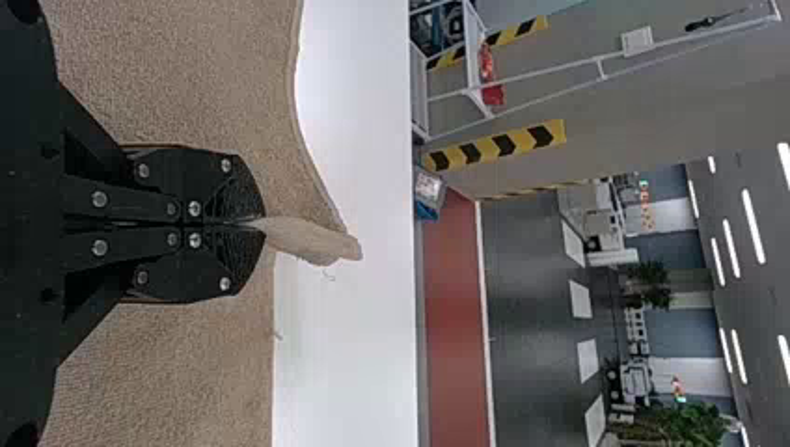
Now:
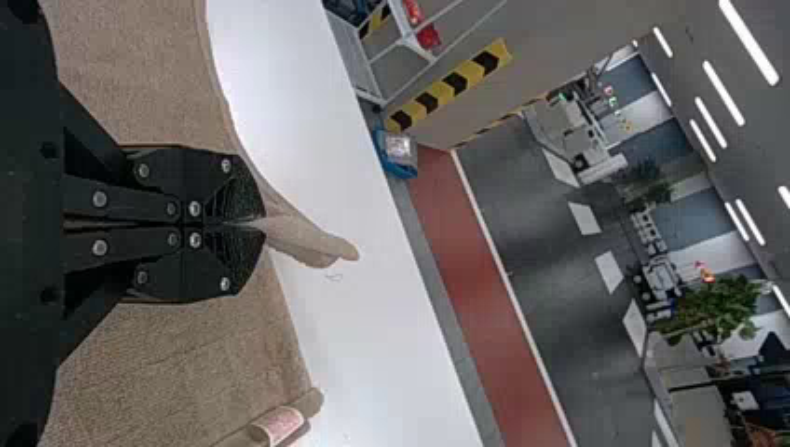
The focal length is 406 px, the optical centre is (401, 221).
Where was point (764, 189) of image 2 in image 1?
[764, 330]
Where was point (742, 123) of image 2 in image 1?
[762, 262]
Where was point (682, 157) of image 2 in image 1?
[692, 270]
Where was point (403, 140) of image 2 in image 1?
[434, 182]
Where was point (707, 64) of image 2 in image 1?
[745, 192]
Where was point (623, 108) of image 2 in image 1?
[650, 204]
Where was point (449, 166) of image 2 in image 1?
[470, 217]
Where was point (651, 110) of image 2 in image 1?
[676, 214]
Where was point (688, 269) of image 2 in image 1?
[664, 381]
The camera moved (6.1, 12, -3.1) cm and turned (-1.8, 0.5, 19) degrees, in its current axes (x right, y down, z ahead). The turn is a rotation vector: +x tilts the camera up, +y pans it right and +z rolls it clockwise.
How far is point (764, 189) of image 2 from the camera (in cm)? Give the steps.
Match in image 1: (764, 330)
Lens distortion: small
With the camera's turn undone = (764, 330) rotated by (1.8, -0.5, -19) degrees = (770, 194)
Parallax in x = 770 - 764 = 6 px, too small to triangulate
Depth ≈ 684.0 cm
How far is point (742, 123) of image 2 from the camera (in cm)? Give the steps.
Match in image 1: (762, 262)
Lens distortion: small
With the camera's turn undone = (762, 262) rotated by (1.8, -0.5, -19) degrees = (748, 131)
Parallax in y = 131 - 123 = 8 px, too small to triangulate
Depth ≈ 620.9 cm
